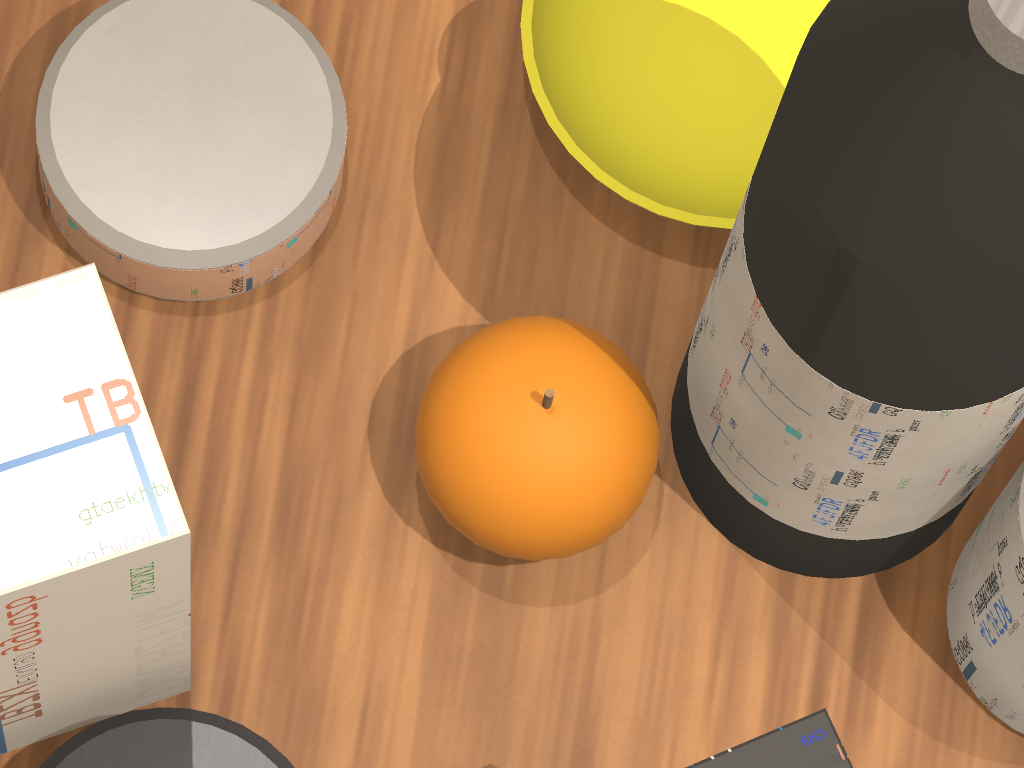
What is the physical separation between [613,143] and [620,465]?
116 millimetres

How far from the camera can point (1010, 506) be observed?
3.341ft

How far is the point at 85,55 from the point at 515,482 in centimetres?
17.2

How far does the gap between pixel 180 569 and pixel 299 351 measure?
165 mm

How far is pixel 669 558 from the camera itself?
1.105 meters

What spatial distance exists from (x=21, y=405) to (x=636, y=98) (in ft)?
0.875

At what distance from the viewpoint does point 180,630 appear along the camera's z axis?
101.7 centimetres

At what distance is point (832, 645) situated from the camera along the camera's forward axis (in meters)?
1.101

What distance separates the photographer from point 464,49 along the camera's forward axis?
1146 mm

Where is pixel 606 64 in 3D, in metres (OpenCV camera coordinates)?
(0.027, -0.091, 1.143)

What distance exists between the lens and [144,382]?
1.109 metres

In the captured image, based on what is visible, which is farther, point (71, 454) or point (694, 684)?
point (694, 684)

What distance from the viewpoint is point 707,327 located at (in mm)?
1035

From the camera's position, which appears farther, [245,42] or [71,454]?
[245,42]

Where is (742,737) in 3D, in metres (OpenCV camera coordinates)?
(0.063, 0.096, 1.091)

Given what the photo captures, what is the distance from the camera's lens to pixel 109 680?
1040 millimetres

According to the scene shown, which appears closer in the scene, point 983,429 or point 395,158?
point 983,429

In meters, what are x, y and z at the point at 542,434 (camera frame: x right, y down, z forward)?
(0.008, 0.013, 1.050)

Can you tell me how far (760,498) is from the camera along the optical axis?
3.483 ft

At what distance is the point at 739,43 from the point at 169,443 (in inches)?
7.90

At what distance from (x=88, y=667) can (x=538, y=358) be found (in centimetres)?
14.4
